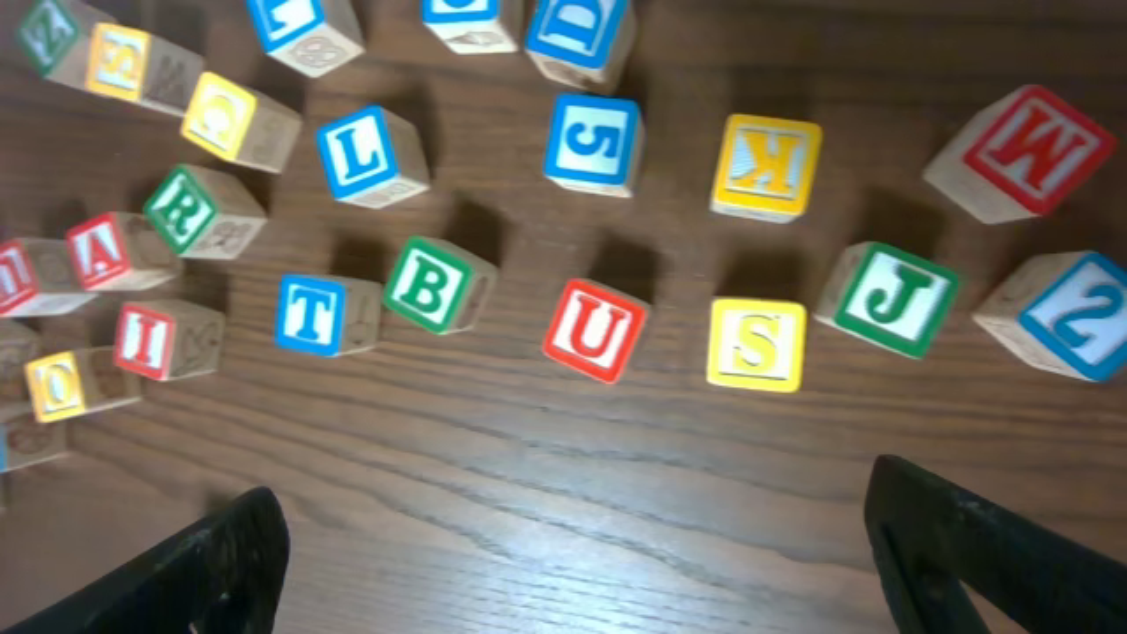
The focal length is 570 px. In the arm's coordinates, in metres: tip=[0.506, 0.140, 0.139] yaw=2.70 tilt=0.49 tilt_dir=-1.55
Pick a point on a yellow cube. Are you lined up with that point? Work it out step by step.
Yellow cube: pixel (53, 370)
Going straight down, the gripper lands at: (639, 401)
Offset right in the picture ≈ -0.271 m
Offset up in the picture ≈ 0.008 m
Picture right, in the arm's axes = (cos(yaw), sin(yaw)) = (cos(2.70), sin(2.70)) = (-0.904, 0.427)
Picture up, in the arm's axes = (-sin(yaw), cos(yaw)) = (-0.427, -0.904)
Move = offset right · picture right + offset up · picture up = -0.271 · (-0.904, 0.427) + 0.008 · (-0.427, -0.904) = (0.242, -0.123) m
Target = tip + move = (0.506, 0.140) + (0.242, -0.123) = (0.748, 0.017) m
Distance to move = √(0.242² + (-0.123)²) = 0.271 m
Lined up (within 0.02 m)? 0.271 ≥ 0.02, so no
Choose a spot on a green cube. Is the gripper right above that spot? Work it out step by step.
Green cube: pixel (890, 291)
Going straight down, the gripper lands at: (639, 401)
Offset right in the picture ≈ 0.083 m
Offset up in the picture ≈ 0.044 m
Picture right, in the arm's axes = (cos(yaw), sin(yaw)) = (cos(2.70), sin(2.70)) = (-0.904, 0.427)
Picture up, in the arm's axes = (-sin(yaw), cos(yaw)) = (-0.427, -0.904)
Move = offset right · picture right + offset up · picture up = 0.083 · (-0.904, 0.427) + 0.044 · (-0.427, -0.904) = (-0.094, -0.004) m
Target = tip + move = (0.506, 0.140) + (-0.094, -0.004) = (0.412, 0.136) m
Distance to move = √((-0.094)² + (-0.004)²) = 0.094 m
Lined up (within 0.02 m)? 0.094 ≥ 0.02, so no
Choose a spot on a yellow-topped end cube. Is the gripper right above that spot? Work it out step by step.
Yellow-topped end cube: pixel (758, 342)
Going straight down, the gripper lands at: (639, 401)
Offset right in the picture ≈ 0.043 m
Offset up in the picture ≈ 0.027 m
Picture right, in the arm's axes = (cos(yaw), sin(yaw)) = (cos(2.70), sin(2.70)) = (-0.904, 0.427)
Picture up, in the arm's axes = (-sin(yaw), cos(yaw)) = (-0.427, -0.904)
Move = offset right · picture right + offset up · picture up = 0.043 · (-0.904, 0.427) + 0.027 · (-0.427, -0.904) = (-0.050, -0.006) m
Target = tip + move = (0.506, 0.140) + (-0.050, -0.006) = (0.456, 0.134) m
Distance to move = √((-0.050)² + (-0.006)²) = 0.050 m
Lined up (within 0.02 m)? 0.050 ≥ 0.02, so no
